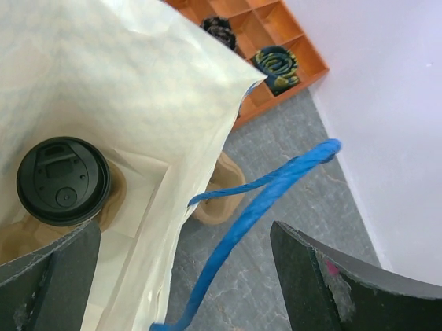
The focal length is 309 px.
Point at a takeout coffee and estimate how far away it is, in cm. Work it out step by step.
Position in the image: (62, 180)
Edge pixels: (16, 182), (109, 182)
Size in pixels = 109 - 16 = 93 px
True size: about 8.5 cm
Distance from the camera = focal length * true size / size in pixels = 309 * 8.5 / 93 = 28.2 cm
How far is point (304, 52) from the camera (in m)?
0.618
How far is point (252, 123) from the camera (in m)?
0.559
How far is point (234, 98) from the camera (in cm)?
23.1
